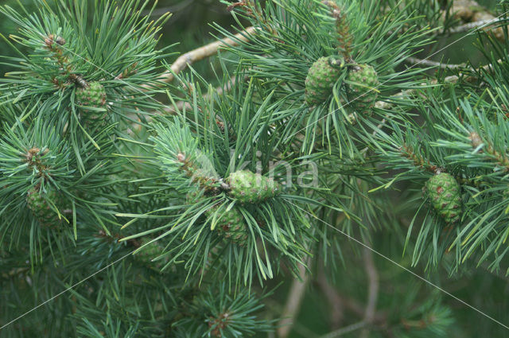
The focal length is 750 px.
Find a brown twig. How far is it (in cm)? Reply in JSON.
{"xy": [204, 53], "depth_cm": 77.0}
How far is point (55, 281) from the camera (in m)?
0.693
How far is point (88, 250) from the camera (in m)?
0.666
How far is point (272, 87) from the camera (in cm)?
61.4
